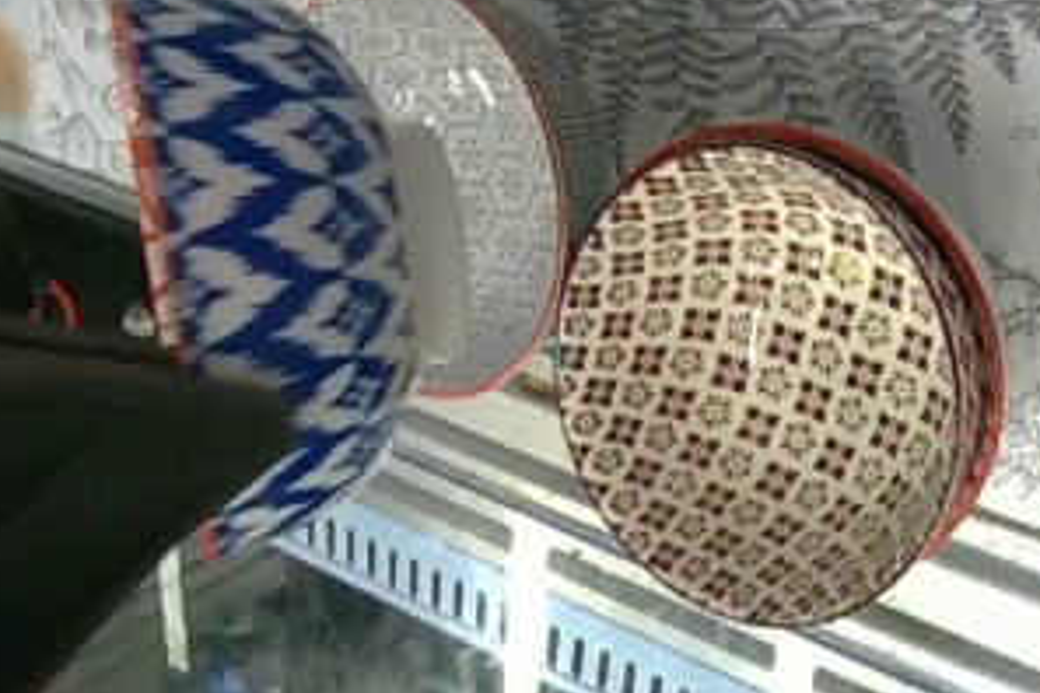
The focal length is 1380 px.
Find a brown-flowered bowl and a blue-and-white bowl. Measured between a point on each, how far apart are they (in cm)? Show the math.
Brown-flowered bowl: pixel (779, 407), depth ≈ 32.1 cm
Blue-and-white bowl: pixel (264, 148), depth ≈ 22.4 cm
Offset across the image ≈ 10.2 cm
Depth offset = 32.1 − 22.4 = 9.7 cm
Total distance = √(offset across the image² + depth offset²) = √(10.2² + 9.7²) = 14.1 cm
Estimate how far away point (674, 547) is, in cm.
35.9
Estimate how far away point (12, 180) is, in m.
0.568
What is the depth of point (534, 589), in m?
0.499
